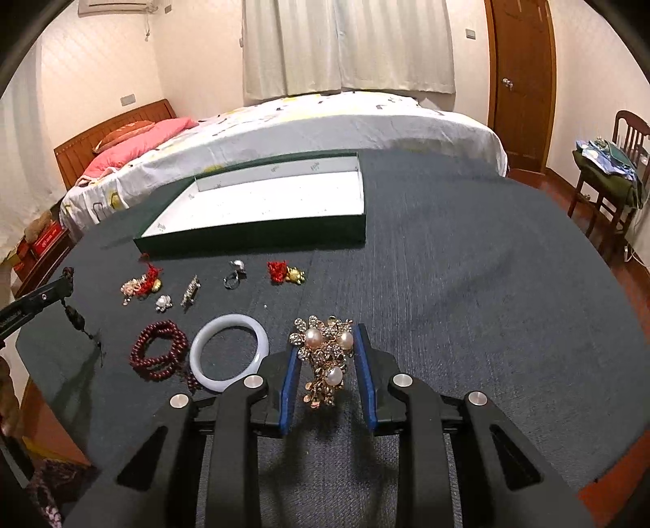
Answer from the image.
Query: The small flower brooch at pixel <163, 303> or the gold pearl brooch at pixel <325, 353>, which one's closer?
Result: The gold pearl brooch.
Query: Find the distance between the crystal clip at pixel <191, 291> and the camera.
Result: 23 cm.
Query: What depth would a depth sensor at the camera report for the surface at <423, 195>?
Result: 33 cm.
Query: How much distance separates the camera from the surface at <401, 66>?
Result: 130 cm.
